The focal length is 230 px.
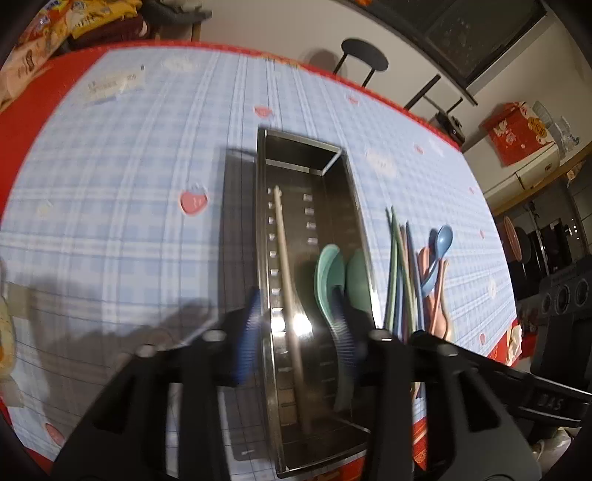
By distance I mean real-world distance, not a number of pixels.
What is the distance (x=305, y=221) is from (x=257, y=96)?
0.199 metres

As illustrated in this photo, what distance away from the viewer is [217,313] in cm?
15.6

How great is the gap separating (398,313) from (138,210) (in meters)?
0.275

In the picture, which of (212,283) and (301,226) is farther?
(301,226)

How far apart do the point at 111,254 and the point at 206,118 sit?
0.582 ft

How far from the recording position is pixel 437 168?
43.7cm

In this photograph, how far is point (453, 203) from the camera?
1.331 feet

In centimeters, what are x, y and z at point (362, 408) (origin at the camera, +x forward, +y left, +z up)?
(15.3, -5.8, -15.1)

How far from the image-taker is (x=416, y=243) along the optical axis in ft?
0.938

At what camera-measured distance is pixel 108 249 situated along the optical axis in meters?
0.134

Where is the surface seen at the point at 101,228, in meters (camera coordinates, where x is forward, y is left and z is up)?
(0.136, 0.160, 0.007)

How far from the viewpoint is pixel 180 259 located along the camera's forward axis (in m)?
0.159

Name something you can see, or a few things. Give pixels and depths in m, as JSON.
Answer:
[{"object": "table", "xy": [130, 178], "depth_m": 0.161}, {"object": "metal tray", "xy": [335, 192], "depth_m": 0.228}]

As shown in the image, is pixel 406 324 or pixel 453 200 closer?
pixel 406 324

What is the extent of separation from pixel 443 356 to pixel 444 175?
51.3 cm

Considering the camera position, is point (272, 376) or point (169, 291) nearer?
point (272, 376)

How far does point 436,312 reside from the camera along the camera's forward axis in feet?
0.755

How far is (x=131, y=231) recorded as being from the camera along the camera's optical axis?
0.149 meters
